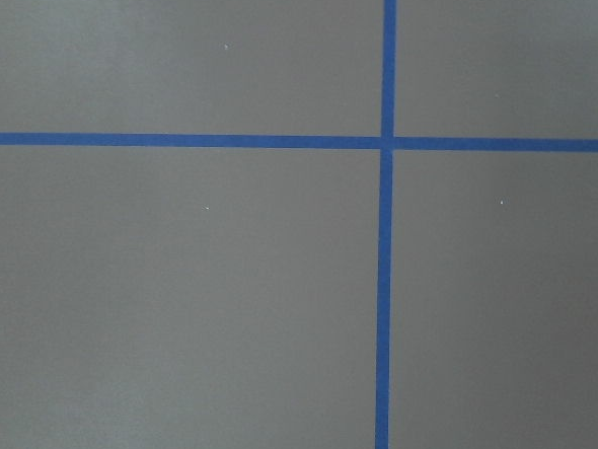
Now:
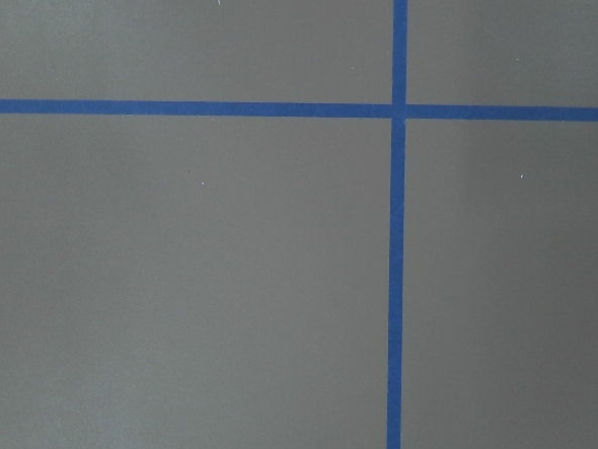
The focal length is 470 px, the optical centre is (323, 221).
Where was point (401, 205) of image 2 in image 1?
[389, 229]
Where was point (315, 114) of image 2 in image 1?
[310, 145]
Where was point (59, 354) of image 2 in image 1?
[73, 363]
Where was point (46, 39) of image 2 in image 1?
[73, 79]
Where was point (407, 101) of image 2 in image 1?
[395, 134]
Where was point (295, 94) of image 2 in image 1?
[292, 128]
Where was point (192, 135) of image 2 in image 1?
[199, 164]
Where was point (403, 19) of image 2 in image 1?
[391, 60]
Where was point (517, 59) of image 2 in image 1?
[496, 95]
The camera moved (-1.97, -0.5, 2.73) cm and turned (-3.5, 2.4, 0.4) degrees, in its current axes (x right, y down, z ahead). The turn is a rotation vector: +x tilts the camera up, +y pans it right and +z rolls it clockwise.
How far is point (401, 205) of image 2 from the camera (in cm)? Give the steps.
Same point in image 1: (389, 229)
Lens distortion: small
Without the rotation = (389, 229) rotated by (3.5, -2.4, -0.4) degrees = (369, 200)
Disparity in x = 369 − 401 = -32 px
Pixels from centre = 369 − 323 = 46 px
Depth = (focal length × move right − pixels from centre × move ahead) ÷ disparity = (470 × (-1.97) − 46 × 2.73) ÷ (-32) = (-925.9 − 125.58) ÷ (-32) = -1051.48 ÷ (-32) = 32.9 cm
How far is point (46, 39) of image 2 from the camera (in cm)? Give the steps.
Same point in image 1: (73, 79)
Lens distortion: small
Without the rotation = (73, 79) rotated by (3.5, -2.4, -0.4) degrees = (40, 45)
Disparity in x = 40 − 46 = -6 px, too small to triangulate
Depth by eye ≈ 33.0 cm
